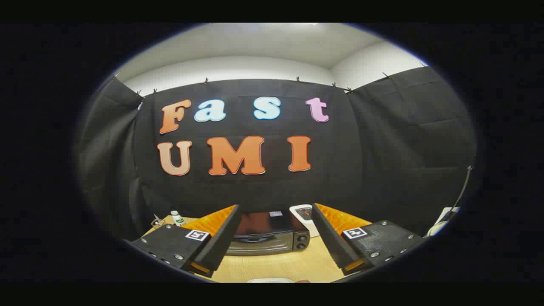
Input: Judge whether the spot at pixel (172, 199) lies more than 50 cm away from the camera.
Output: yes
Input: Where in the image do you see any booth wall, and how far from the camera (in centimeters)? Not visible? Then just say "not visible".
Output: (382, 161), 87.0 cm
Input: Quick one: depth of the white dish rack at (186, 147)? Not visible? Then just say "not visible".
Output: not visible
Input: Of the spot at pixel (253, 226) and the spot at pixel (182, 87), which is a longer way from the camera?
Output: It's the spot at pixel (182, 87).
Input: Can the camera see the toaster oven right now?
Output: yes
